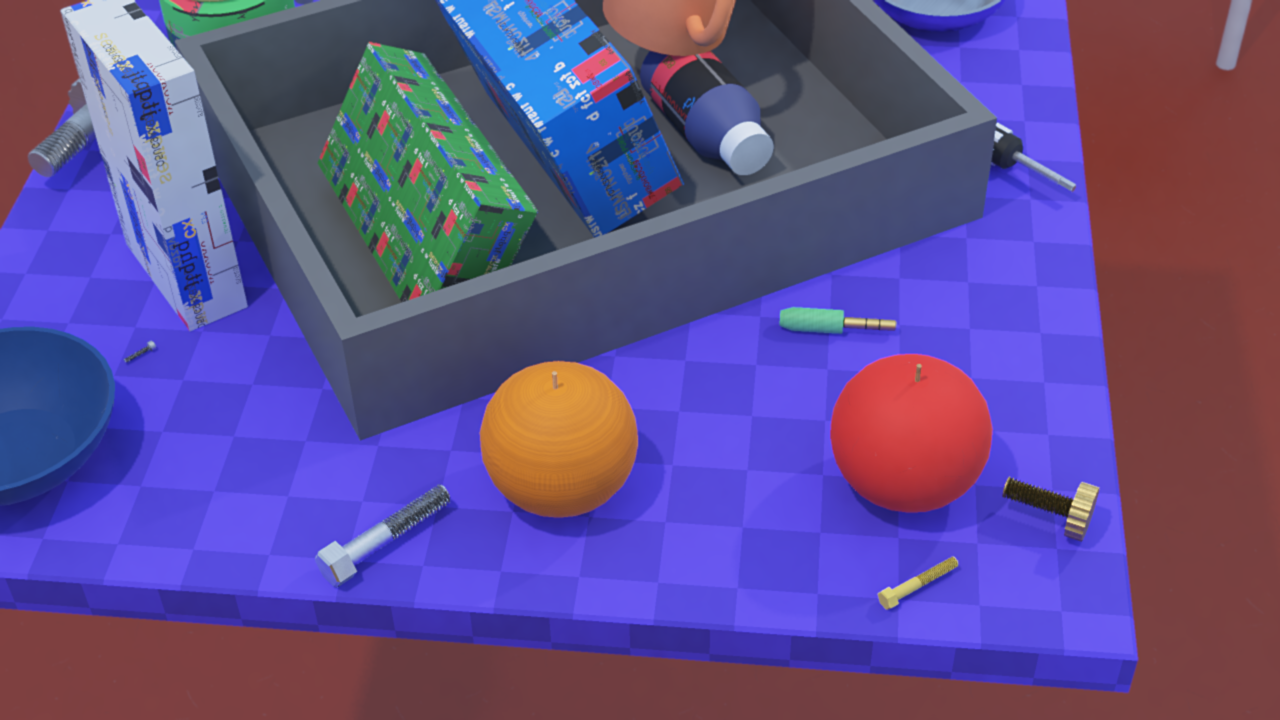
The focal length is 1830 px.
From the look of it, the box at (157, 157) is 963 millimetres from the camera.
The photo places the bolt at (378, 536) at a depth of 917 millimetres.
The camera is separated from the plug at (829, 321) by 1028 millimetres.
Point (807, 355) sits 1025 millimetres from the camera.
Point (855, 257) lies at a distance from the bolt at (378, 536) of about 337 millimetres.
The scene depth at point (855, 257) is 1076 millimetres.
In the real scene, the plug at (829, 321) and the box at (157, 157) are separated by 376 millimetres, point to point.
